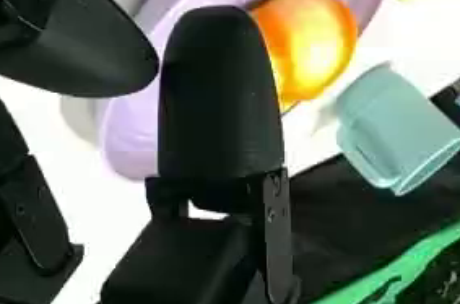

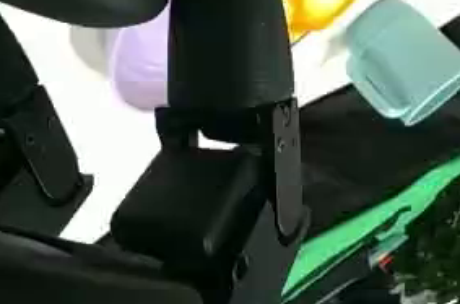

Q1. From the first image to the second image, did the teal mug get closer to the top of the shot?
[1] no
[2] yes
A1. [2]

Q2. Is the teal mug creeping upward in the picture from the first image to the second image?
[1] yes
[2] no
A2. [1]

